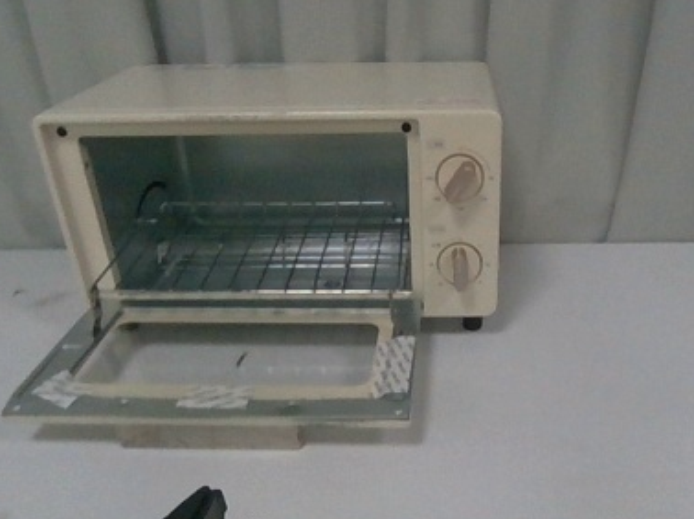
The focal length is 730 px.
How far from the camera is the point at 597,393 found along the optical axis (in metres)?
0.569

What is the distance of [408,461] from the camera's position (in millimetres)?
507

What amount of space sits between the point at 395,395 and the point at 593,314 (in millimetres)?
284

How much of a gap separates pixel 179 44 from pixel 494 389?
1.510 feet

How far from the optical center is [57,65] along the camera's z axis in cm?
75.9

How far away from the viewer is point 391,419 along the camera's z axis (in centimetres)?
48.3

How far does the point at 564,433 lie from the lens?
1.719 ft

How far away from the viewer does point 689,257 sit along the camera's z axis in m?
0.785

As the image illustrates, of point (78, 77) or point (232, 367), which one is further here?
point (78, 77)

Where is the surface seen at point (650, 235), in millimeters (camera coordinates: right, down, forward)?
(330, -27, 767)

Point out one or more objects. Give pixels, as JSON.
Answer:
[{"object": "oven", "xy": [268, 99]}]

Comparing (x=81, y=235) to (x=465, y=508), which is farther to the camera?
(x=81, y=235)

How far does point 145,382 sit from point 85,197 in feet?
0.531

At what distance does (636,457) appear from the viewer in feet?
1.600

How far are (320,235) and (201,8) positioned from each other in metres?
0.241

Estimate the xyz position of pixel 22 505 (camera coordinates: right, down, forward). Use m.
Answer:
(-0.214, 0.164, 0.498)

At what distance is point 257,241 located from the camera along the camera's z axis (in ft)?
2.451

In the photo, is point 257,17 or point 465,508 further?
point 257,17
